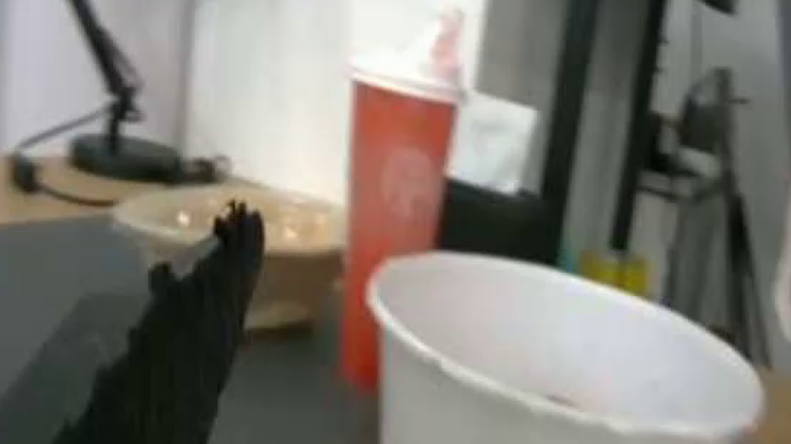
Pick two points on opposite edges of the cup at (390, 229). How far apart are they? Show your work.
Physical size ≈ 6.3 cm
Endpoints: (349, 228), (436, 232)
Apparent size = sqrt((436 - 349)^2 + (232 - 228)^2) = 87 px
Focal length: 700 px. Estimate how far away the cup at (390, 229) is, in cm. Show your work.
Distance = focal length * physical size / apparent size = 700 * 6.3 / 87 = 50.7 cm
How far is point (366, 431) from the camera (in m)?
0.478
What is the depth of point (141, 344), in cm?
8.6
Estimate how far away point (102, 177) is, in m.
0.918
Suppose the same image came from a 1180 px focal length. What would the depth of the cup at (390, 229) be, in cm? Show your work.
Distance = focal length * physical size / apparent size = 1180 * 6.3 / 87 = 85.4 cm
